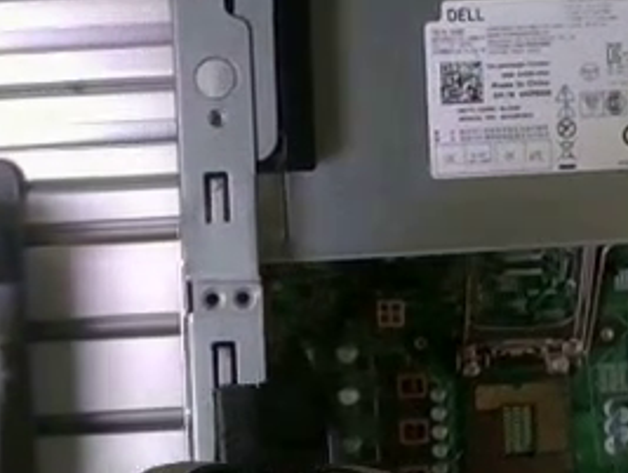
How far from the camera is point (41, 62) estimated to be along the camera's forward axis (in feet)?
1.184

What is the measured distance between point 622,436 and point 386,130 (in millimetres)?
221

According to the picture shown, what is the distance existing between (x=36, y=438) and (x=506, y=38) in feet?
0.844

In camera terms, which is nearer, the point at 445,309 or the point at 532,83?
the point at 532,83

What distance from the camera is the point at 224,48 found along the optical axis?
203 millimetres

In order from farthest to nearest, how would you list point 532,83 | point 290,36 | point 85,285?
point 85,285 > point 532,83 > point 290,36

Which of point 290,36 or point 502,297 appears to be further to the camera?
point 502,297

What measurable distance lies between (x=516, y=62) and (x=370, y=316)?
6.59 inches

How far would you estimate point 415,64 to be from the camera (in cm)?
22.5

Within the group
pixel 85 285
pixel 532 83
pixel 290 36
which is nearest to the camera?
pixel 290 36

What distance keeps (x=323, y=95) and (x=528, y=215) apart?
0.189 feet

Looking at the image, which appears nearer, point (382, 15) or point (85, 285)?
point (382, 15)

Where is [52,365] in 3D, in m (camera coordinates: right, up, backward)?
(-0.107, -0.053, -0.378)

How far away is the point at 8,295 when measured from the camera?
368 millimetres

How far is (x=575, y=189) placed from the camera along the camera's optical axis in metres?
0.235

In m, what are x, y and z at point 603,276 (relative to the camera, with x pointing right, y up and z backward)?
(0.112, -0.014, -0.387)

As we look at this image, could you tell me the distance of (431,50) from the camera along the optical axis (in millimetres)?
225

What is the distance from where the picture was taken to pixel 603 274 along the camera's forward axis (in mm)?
384

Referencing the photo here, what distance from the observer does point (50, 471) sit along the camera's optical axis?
383 mm

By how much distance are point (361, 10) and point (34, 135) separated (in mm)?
190

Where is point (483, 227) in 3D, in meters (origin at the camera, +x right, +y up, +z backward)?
(0.040, 0.003, -0.233)

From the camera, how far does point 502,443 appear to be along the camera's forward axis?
393 mm

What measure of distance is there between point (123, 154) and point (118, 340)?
7.6 centimetres
